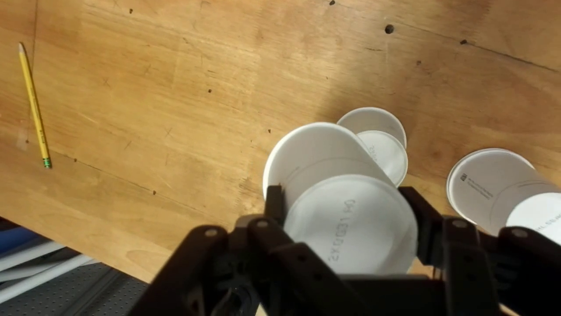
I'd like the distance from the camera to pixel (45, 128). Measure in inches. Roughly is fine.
19 inches from the camera.
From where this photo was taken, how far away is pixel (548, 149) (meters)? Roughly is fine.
It's roughly 0.34 meters from the lens.
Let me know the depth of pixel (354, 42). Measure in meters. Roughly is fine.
It's 0.36 meters away.
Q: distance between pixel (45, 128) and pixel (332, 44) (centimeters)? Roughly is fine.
Roughly 43 centimeters in a straight line.
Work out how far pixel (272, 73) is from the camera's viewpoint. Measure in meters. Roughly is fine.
The camera is 0.39 meters from pixel (272, 73).
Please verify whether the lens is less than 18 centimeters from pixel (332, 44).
Nope.
